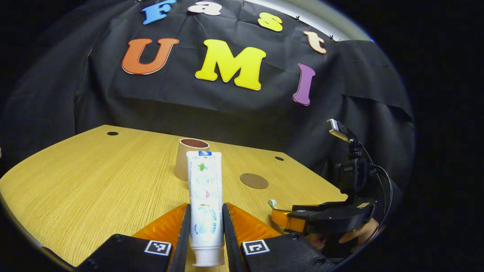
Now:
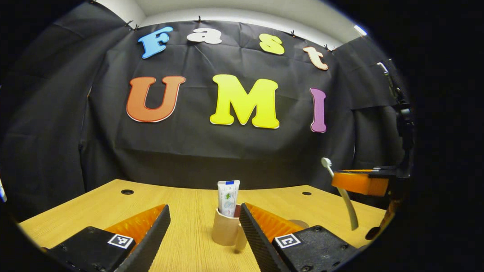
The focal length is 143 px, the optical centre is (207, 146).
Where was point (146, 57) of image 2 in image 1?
[146, 23]
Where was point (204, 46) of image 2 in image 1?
[202, 16]
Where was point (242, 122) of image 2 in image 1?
[225, 80]
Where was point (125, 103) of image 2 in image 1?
[121, 59]
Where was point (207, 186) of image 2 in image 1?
[184, 132]
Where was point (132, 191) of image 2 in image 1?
[116, 133]
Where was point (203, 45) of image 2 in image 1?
[201, 15]
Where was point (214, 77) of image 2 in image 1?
[206, 41]
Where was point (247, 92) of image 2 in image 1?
[234, 55]
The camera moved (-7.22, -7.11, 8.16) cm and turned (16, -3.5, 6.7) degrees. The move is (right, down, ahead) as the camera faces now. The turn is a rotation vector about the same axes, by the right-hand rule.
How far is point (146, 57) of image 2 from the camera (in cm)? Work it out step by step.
Same point in image 1: (146, 23)
Lens distortion: too large to triangulate
Estimated depth ≈ 70.0 cm
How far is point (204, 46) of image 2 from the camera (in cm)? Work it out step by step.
Same point in image 1: (202, 16)
Lens distortion: too large to triangulate
Estimated depth ≈ 70.2 cm
